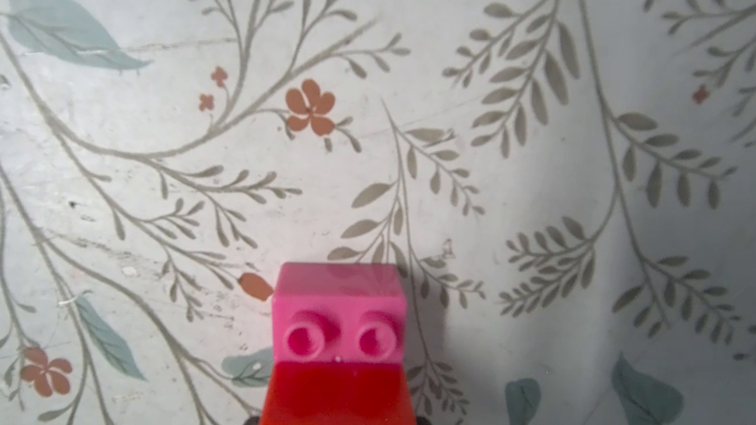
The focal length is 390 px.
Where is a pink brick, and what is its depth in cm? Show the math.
Location: (340, 305)
Edge pixels: (272, 312), (405, 314)
Apparent span = sqrt((405 - 272)**2 + (314 - 312)**2) = 133 px
True span ~ 3.2 cm
Distance from the camera = focal length * true span / apparent span = 390 * 3.2 / 133 = 9.4 cm
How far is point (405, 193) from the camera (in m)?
0.10
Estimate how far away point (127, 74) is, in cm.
9.6
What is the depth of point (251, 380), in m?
0.12
